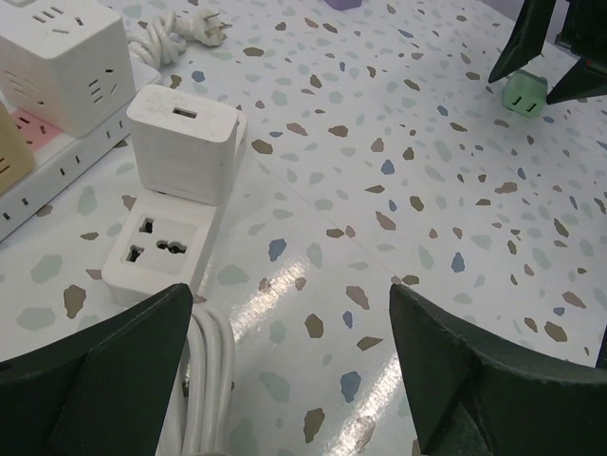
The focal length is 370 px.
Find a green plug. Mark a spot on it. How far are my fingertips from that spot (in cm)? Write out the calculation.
Where the fingertips would meet: at (289, 292), depth ≈ 14.8 cm
Green plug: at (525, 90), depth ≈ 41.1 cm
Forward = object depth - fingertip depth = 41.1 - 14.8 = 26.3 cm
Right of the fingertips ≈ 25.1 cm
Down from the fingertips ≈ -18.2 cm
Distance = √(forward² + right² + down²) = √(26.3² + 25.1² + (-18.2)²) = 40.7 cm
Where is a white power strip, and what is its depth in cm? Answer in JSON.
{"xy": [66, 157], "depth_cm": 23.6}
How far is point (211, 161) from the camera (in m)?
0.200
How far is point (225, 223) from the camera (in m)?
0.266
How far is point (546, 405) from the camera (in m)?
0.053
